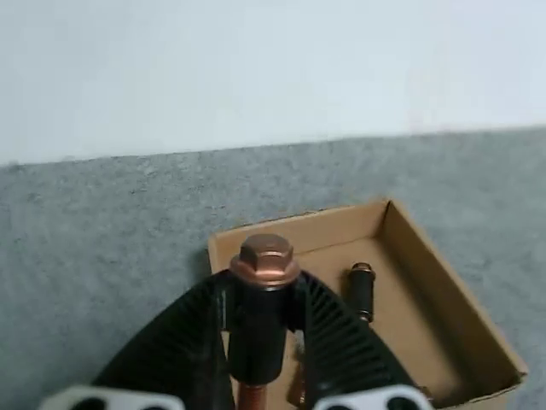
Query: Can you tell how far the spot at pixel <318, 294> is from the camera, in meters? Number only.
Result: 0.111
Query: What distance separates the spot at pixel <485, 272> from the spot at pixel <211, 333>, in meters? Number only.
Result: 0.278
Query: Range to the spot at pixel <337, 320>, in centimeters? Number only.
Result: 9.9
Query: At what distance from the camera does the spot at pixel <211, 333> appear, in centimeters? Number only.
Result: 9.2
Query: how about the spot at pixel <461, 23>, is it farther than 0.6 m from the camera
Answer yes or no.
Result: no
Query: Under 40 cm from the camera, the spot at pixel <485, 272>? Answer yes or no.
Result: yes
